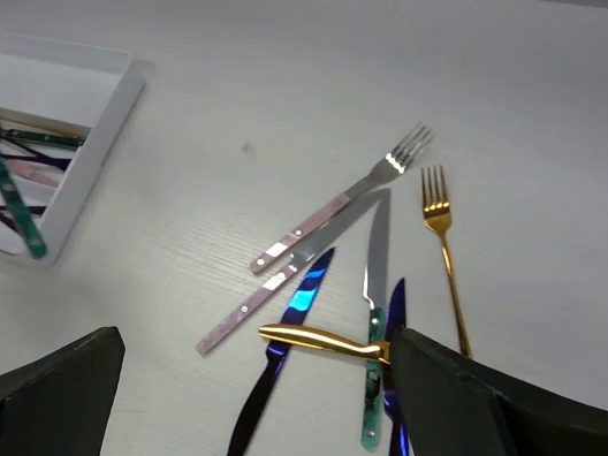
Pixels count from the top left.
[request] If the arm carries something sideways from the gold fork at pixel (437, 206) to the blue knife at pixel (304, 296), which direction does it move across the picture, right or left?
[reply] left
[request] Seen from the wrist camera, if the teal-handled knife at pixel (375, 273) were carried over to a box held by the gripper, which way would the teal-handled knife at pixel (375, 273) move, right or left?
[reply] left
[request] In pixel coordinates where y counts downward from the top row, which of the blue knife at pixel (304, 296) or the gold fork at pixel (437, 206) has the smaller y value?
[reply] the gold fork
[request] Once the image is turned upside down by a half-turn rotation, is the blue knife at pixel (304, 296) on the left or right of the gold fork at pixel (437, 206)?
[reply] right
